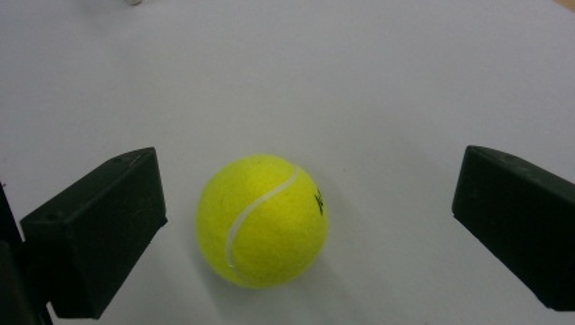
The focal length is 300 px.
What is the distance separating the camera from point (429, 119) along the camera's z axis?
0.23 meters

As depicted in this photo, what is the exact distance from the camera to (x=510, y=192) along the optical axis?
71 mm

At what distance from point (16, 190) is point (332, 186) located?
205 millimetres

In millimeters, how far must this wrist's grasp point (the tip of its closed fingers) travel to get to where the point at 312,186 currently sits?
31

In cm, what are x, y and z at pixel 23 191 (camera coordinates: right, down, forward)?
(-17.0, 1.9, 18.9)

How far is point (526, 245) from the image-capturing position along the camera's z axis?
0.07 m

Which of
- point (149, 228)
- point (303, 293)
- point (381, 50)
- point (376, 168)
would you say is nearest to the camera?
point (149, 228)

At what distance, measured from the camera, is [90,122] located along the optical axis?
21.4 cm

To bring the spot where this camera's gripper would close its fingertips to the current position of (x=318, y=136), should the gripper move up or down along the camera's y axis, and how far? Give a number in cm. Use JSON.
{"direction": "up", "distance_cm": 2.6}

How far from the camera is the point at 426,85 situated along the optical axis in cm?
24.1

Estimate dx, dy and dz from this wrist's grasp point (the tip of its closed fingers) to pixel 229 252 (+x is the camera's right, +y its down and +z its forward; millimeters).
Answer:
(-33, 32, 12)

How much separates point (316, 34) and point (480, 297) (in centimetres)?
23.2

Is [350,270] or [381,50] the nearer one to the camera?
[350,270]

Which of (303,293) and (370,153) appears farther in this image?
(370,153)

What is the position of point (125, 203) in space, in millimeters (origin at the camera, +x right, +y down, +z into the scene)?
(-39, 10, 70)

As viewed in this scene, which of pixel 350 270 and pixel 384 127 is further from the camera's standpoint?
pixel 384 127

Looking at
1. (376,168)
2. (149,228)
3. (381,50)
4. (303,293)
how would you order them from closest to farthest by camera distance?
(149,228)
(303,293)
(376,168)
(381,50)

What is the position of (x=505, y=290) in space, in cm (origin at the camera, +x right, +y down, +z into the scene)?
(12.8, 7.5, 17.1)

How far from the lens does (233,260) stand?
125 mm

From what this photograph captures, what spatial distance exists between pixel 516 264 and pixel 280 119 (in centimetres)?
17.2

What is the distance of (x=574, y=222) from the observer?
0.193 feet

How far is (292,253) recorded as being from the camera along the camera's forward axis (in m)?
0.13

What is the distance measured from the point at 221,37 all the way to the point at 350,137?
0.477 ft

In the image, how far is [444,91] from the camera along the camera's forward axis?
0.786ft

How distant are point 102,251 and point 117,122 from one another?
0.18m

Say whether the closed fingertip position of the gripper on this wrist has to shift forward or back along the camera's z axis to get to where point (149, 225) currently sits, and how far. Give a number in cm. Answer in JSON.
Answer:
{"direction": "back", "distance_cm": 3.3}

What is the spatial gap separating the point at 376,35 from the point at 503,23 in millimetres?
128
